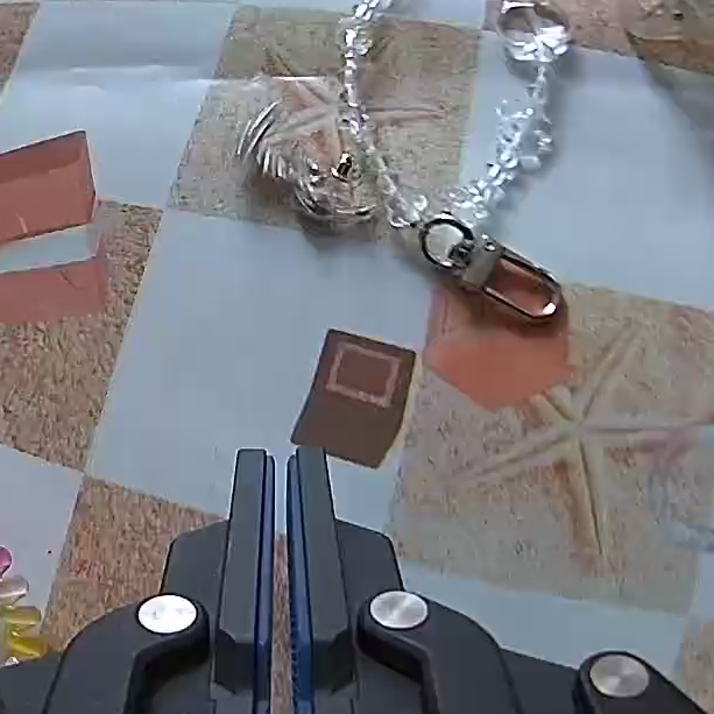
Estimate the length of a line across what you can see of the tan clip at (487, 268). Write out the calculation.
Physical span ≈ 3.4 cm
Endpoints: (420, 229), (560, 311)
Apparent span = √((560 - 420)² + (311 - 229)²) = 162 px
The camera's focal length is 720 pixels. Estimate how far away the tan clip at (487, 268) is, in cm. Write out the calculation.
Depth = focal length × physical span / apparent span = 720 × 3.4 / 162 = 15.1 cm
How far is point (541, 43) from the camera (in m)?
0.159
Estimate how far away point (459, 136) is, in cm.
15.7
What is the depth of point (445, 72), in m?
0.163
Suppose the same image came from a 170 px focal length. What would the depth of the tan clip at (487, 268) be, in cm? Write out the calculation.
Depth = focal length × physical span / apparent span = 170 × 3.4 / 162 = 3.6 cm
